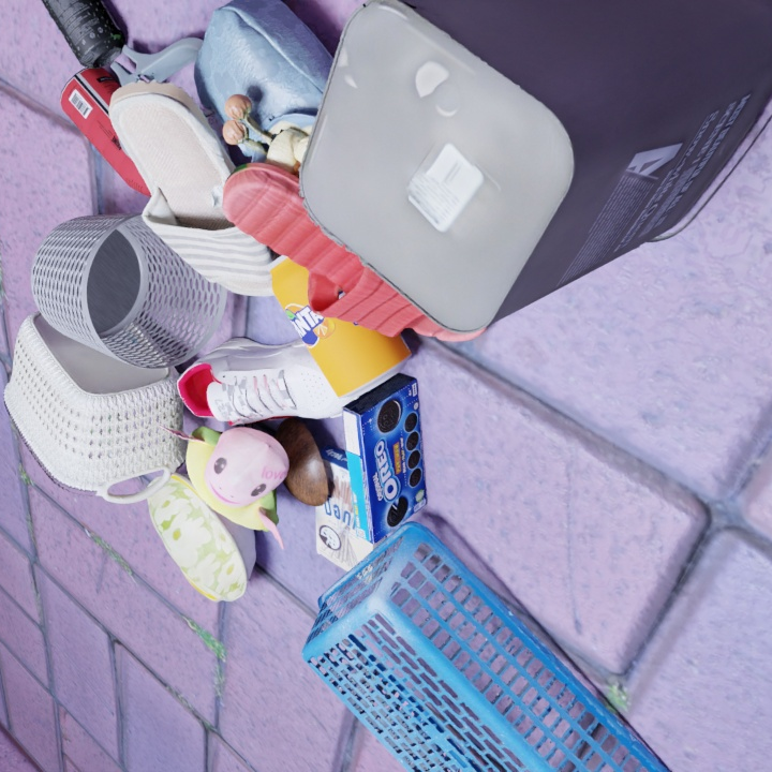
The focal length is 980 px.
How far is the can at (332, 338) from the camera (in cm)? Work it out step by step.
Opposite edges: (279, 258), (362, 391)
Actual size parallel to the image plane ≈ 14.3 cm
Size in pixels = sqrt((362 - 279)^2 + (391 - 258)^2) = 157 px
Depth = focal length * actual size / size in pixels = 980 * 14.3 / 157 = 89.3 cm
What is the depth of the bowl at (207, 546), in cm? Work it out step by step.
Opposite edges: (147, 500), (247, 579)
Actual size parallel to the image plane ≈ 16.5 cm
Size in pixels = sqrt((247 - 147)^2 + (579 - 500)^2) = 127 px
Depth = focal length * actual size / size in pixels = 980 * 16.5 / 127 = 127.3 cm
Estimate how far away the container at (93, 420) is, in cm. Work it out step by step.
Opposite edges: (5, 386), (182, 459)
Actual size parallel to the image plane ≈ 23.0 cm
Size in pixels = sqrt((182 - 5)^2 + (459 - 386)^2) = 191 px
Depth = focal length * actual size / size in pixels = 980 * 23.0 / 191 = 118.0 cm
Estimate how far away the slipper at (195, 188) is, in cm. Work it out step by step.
Opposite edges: (139, 80), (238, 294)
Actual size parallel to the image plane ≈ 21.4 cm
Size in pixels = sqrt((238 - 139)^2 + (294 - 80)^2) = 236 px
Depth = focal length * actual size / size in pixels = 980 * 21.4 / 236 = 88.9 cm
